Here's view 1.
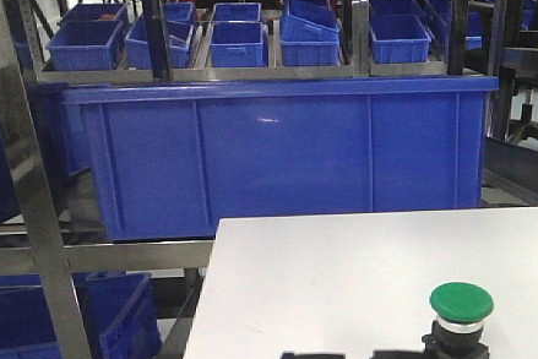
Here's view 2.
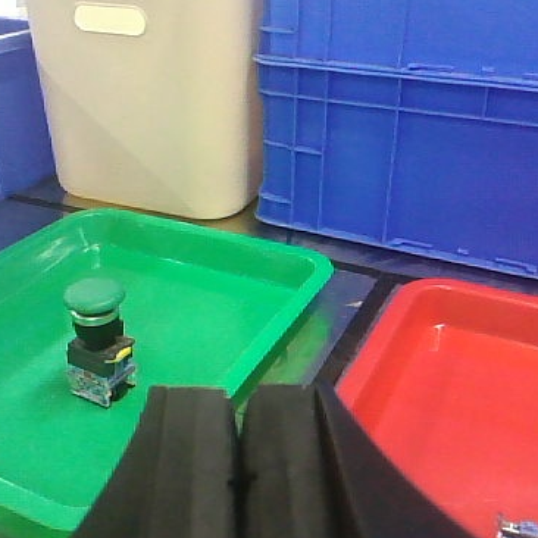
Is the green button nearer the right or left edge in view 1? right
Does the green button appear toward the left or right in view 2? left
